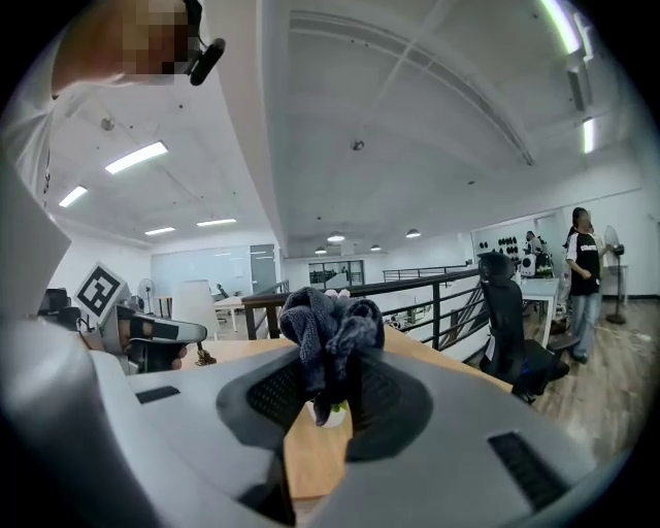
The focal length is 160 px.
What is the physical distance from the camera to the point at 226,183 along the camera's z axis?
3356mm

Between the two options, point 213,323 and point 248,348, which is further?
point 248,348

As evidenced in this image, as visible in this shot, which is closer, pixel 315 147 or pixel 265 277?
pixel 315 147

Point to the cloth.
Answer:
[328,335]

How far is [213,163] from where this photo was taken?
8.491 ft

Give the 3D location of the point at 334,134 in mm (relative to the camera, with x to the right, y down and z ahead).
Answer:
(117, -2321, 2271)

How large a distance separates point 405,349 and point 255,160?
1.710 meters

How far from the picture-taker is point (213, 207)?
4.298m

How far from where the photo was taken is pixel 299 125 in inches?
79.44

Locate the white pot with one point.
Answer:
(328, 413)

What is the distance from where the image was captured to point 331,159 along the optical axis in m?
2.953

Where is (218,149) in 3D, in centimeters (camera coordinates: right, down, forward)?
(-212.7, -227.0, 222.1)

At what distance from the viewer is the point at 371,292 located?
1110 mm

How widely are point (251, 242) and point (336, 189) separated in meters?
3.478

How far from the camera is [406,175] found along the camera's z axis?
352.8cm

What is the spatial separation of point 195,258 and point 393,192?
23.272ft

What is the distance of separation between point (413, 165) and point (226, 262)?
634.4 cm

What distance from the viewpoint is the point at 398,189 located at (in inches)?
166.42

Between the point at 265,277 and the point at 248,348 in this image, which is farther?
the point at 265,277
